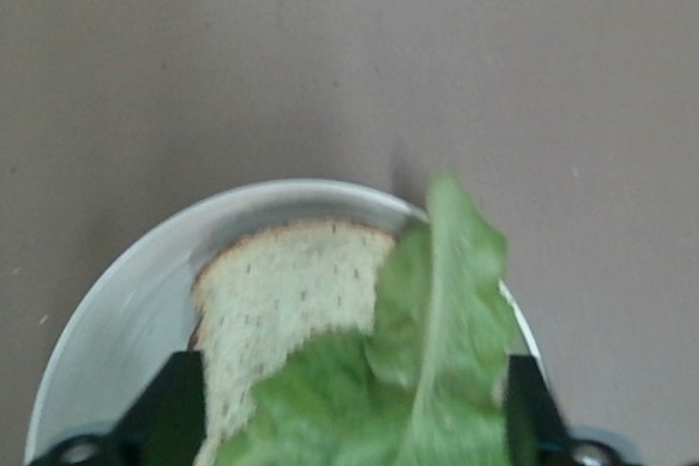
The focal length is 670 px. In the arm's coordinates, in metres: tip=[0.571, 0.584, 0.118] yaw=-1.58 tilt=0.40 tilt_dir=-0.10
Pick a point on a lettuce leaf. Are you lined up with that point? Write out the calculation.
Lettuce leaf: pixel (370, 448)
Where the gripper would land: (365, 366)
Error right in the picture ≈ 0.002 m
Error up in the picture ≈ -0.023 m
Picture right, in the arm's axes = (cos(yaw), sin(yaw)) = (cos(-1.58), sin(-1.58)) = (-0.009, -1.000)
Picture up, in the arm's axes = (-sin(yaw), cos(yaw)) = (1.000, -0.009)
Move = error right × picture right + error up × picture up = 0.002 × (-0.009, -1.000) + (-0.023) × (1.000, -0.009) = (-0.023, -0.002) m
Target = tip + move = (0.571, 0.584) + (-0.023, -0.002) = (0.548, 0.582) m
Length of the move = √((-0.023)² + (-0.002)²) = 0.023 m
Lined up (within 0.02 m)? 0.023 ≥ 0.02, so no
